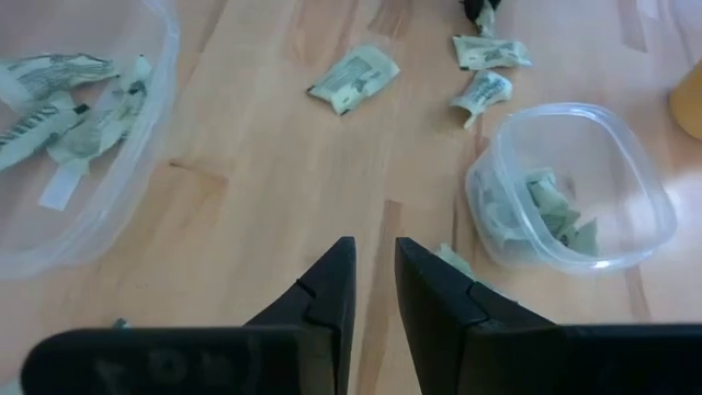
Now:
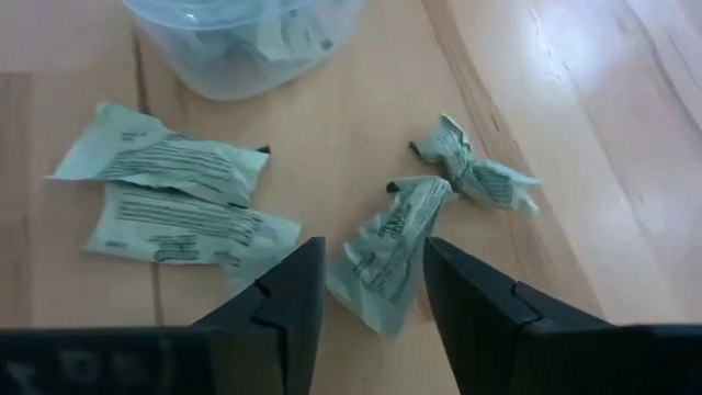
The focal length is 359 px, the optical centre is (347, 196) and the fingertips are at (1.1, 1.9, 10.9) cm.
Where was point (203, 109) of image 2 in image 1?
[485, 258]
